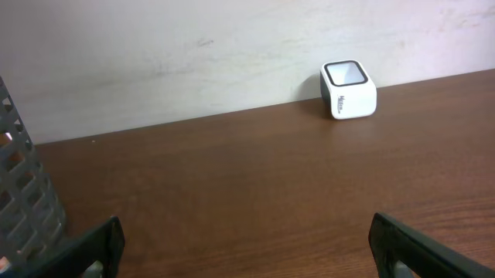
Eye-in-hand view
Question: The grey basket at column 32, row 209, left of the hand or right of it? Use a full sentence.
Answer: To center on the grey basket, the arm must translate left.

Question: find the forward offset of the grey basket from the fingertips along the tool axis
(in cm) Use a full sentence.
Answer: The approach depth from the fingertips to the grey basket is about 12.6 cm.

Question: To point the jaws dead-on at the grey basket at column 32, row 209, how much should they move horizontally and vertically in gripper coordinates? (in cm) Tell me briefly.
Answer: Go 22.2 cm left and 10.5 cm down.

